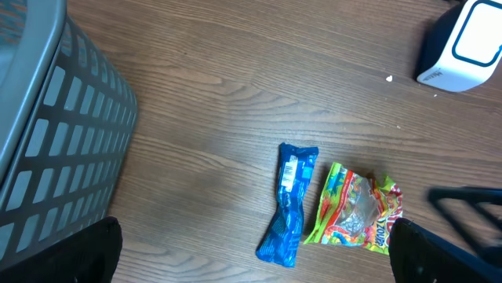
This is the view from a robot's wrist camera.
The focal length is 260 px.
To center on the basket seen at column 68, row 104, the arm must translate left.
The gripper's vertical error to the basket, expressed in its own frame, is 0.4 inches up.
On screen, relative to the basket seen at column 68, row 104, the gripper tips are lower.
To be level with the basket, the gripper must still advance 4.9 inches.
